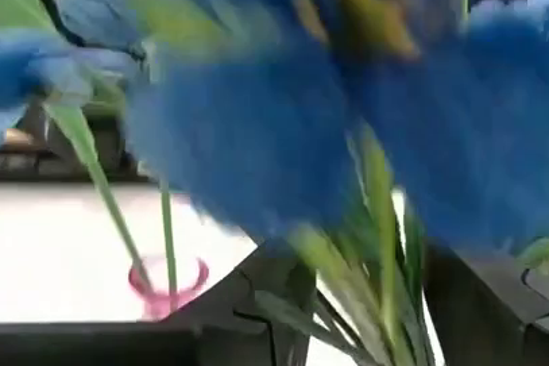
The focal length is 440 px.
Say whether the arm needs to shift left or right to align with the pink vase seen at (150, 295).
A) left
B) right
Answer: A
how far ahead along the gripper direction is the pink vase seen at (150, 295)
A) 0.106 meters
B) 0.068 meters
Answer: B
